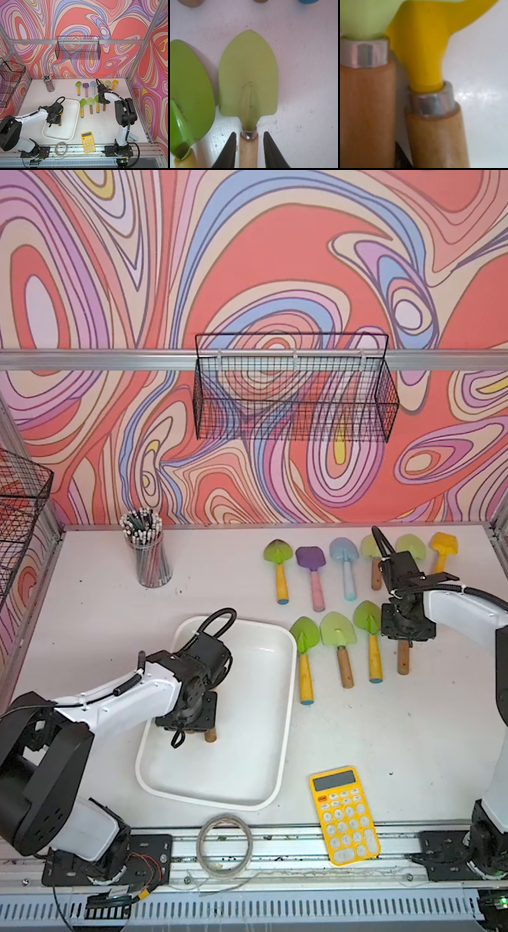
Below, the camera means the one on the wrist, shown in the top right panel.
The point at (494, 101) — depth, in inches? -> 4.0
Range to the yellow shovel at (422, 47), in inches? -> 2.8
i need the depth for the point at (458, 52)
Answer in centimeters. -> 8.7
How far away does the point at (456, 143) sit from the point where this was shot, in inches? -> 3.2
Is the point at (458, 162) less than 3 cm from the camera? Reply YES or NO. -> NO
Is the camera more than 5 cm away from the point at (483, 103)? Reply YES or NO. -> YES
